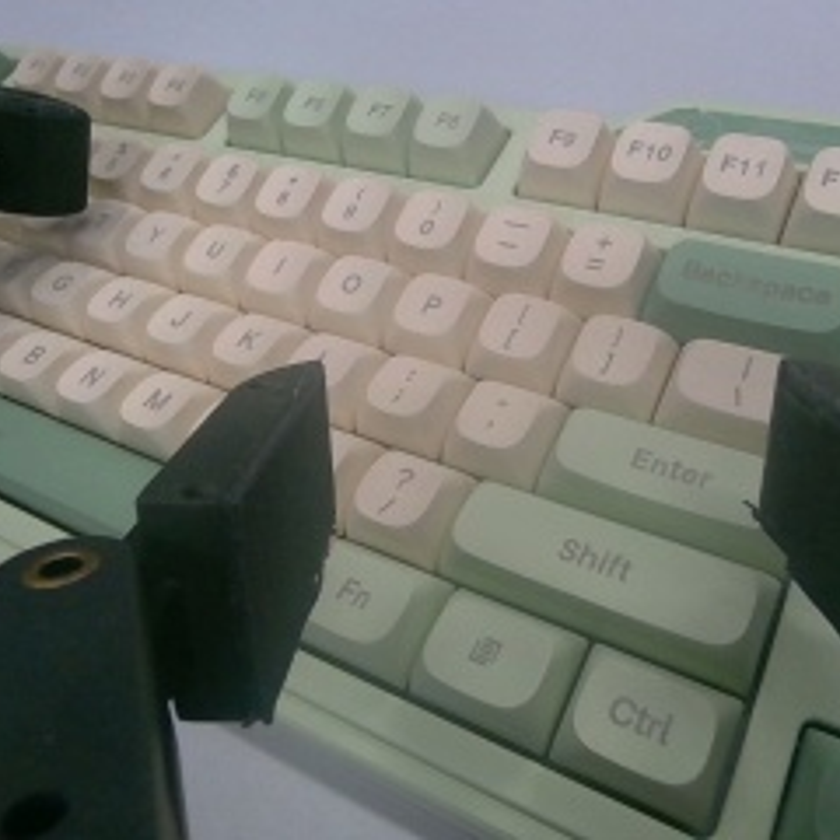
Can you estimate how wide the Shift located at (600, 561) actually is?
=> Around 1.6 cm across.
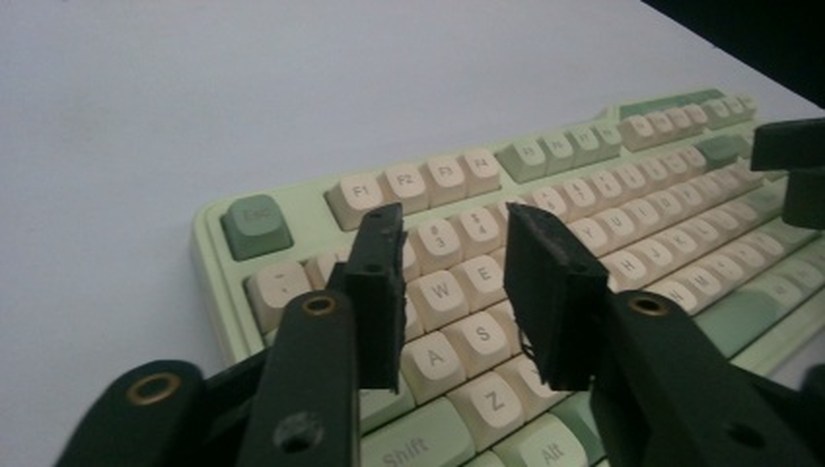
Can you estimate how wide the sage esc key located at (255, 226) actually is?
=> Around 2.0 cm across.
